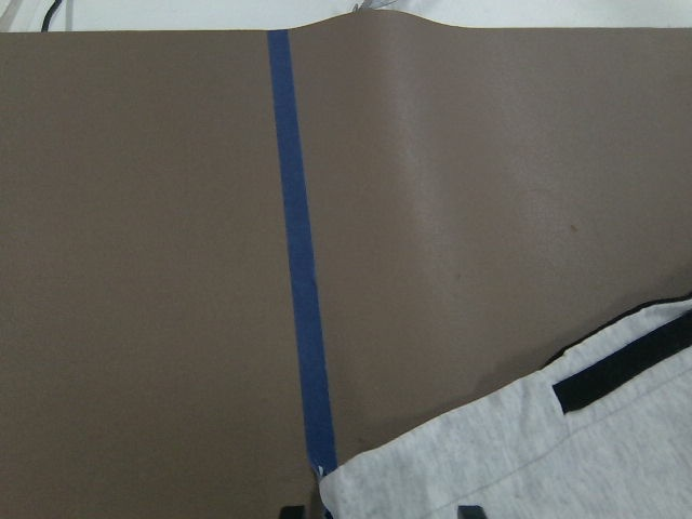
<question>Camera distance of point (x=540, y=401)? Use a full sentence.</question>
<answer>Point (x=540, y=401) appears at a camera distance of 0.190 metres.</answer>
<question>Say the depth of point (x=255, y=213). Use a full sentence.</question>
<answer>In camera coordinates, point (x=255, y=213) has a depth of 0.210 metres.</answer>
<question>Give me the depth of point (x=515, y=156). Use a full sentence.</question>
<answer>The depth of point (x=515, y=156) is 0.235 metres.</answer>
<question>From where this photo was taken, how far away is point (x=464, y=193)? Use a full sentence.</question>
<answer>The distance between the lens and point (x=464, y=193) is 0.224 metres.</answer>
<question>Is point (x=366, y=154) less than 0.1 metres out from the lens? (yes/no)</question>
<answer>no</answer>
